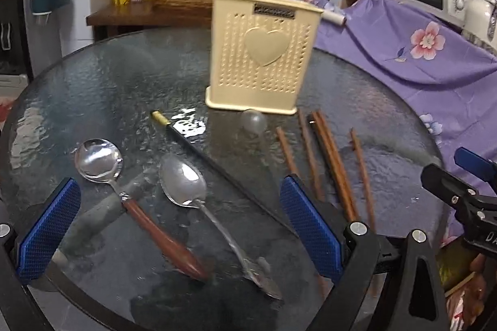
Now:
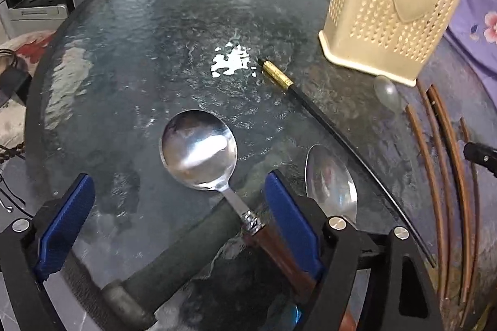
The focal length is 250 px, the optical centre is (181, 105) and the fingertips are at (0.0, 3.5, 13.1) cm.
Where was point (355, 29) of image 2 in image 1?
[223, 79]
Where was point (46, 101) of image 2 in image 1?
[13, 147]
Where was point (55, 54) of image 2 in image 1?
[19, 111]
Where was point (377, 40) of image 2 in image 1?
[244, 84]
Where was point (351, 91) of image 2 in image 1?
[233, 126]
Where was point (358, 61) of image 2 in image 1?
[231, 103]
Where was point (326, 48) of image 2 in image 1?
[208, 98]
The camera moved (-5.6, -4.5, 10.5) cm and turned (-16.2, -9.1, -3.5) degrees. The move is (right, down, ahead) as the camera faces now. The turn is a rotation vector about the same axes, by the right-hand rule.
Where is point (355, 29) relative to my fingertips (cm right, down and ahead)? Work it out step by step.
Match in image 1: (223, 79)
Lens distortion: too large to triangulate
Depth: about 18.5 cm
Right of the camera: about 16.4 cm
Down from the camera: about -7.2 cm
Offset = (right, down, depth) - fingertips = (16.4, -7.2, 18.5) - (0.0, 3.5, 13.1) = (16.4, -10.7, 5.4) cm
Would the fingertips close on that exact spot? no
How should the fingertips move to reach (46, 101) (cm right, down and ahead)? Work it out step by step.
Match in image 1: (13, 147)
Lens distortion: too large to triangulate
Depth: about 19.3 cm
Right of the camera: about -11.6 cm
Down from the camera: about -0.4 cm
Offset = (right, down, depth) - fingertips = (-11.6, -0.4, 19.3) - (0.0, 3.5, 13.1) = (-11.6, -3.9, 6.2) cm
Would the fingertips close on that exact spot? no
